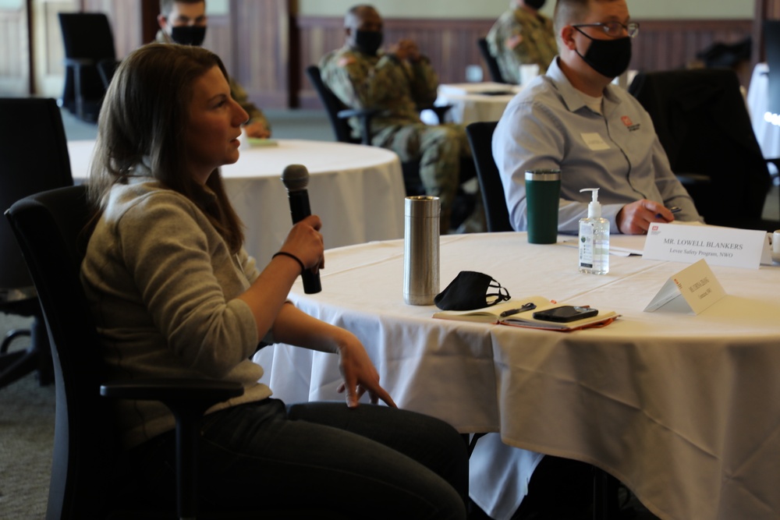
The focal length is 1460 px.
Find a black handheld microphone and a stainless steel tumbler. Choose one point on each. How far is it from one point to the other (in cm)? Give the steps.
Black handheld microphone: pixel (300, 213), depth ≈ 271.2 cm
Stainless steel tumbler: pixel (420, 249), depth ≈ 292.8 cm
Gap in the image plane ≈ 23.7 cm
Depth gap = 292.8 − 271.2 = 21.6 cm
Distance = √(gap in the image plane² + depth gap²) = √(23.7² + 21.6²) = 32.1 cm
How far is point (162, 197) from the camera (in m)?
2.61
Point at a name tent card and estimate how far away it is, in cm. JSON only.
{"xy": [704, 244], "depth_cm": 333.6}
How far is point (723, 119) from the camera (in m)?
5.07
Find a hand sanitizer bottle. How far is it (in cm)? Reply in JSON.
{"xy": [593, 238], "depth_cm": 319.2}
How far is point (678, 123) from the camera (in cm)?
504.2
